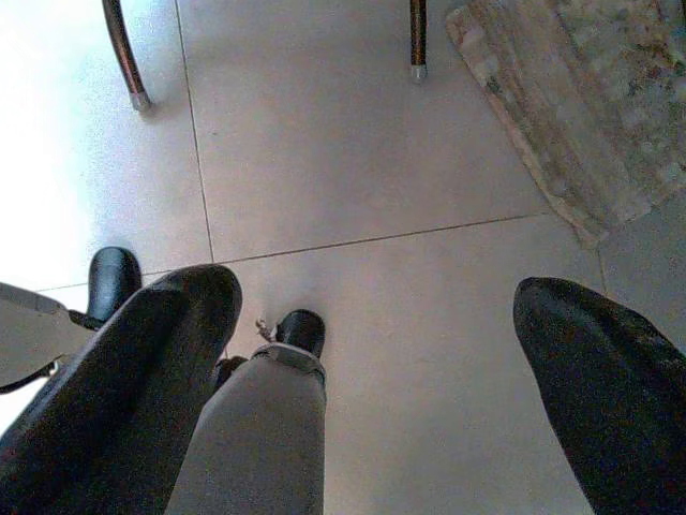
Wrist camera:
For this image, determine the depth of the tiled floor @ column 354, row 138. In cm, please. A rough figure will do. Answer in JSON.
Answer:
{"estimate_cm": 62}
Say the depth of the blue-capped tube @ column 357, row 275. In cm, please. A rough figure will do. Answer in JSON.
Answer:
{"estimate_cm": null}
